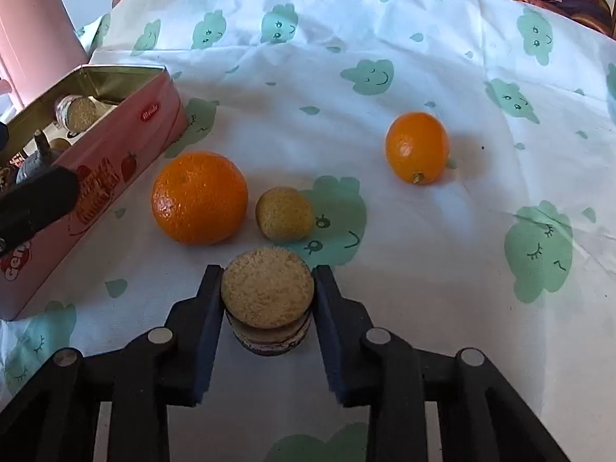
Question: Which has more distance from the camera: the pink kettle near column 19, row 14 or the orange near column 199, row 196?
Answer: the pink kettle

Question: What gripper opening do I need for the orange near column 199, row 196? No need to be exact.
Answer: about 45 mm

